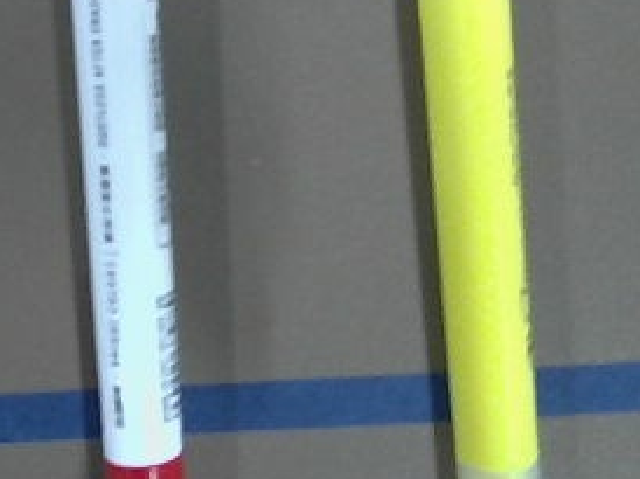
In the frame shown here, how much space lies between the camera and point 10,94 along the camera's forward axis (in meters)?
0.198

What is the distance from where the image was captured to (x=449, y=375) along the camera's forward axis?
0.220m

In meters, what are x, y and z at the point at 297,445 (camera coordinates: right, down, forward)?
(-0.005, 0.041, 0.219)

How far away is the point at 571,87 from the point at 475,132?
0.084 ft

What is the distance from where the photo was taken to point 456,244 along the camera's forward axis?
0.205 m

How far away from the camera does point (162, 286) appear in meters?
0.196

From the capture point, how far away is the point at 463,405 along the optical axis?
21.2cm

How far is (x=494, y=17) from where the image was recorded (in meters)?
0.195

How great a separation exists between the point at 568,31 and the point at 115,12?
0.279 ft

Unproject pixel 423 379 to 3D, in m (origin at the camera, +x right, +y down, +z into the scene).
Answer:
(0.020, 0.027, 0.220)

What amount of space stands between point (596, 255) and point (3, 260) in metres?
0.115

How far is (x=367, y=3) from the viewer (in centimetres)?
20.4

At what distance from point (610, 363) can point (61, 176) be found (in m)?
0.113

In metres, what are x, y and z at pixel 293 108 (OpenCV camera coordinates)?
(-0.005, -0.025, 0.206)

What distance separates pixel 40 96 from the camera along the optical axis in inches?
7.82

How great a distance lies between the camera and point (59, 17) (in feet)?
0.644

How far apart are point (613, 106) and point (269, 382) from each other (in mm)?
84

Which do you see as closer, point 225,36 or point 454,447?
point 225,36

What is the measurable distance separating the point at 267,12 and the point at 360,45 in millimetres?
19
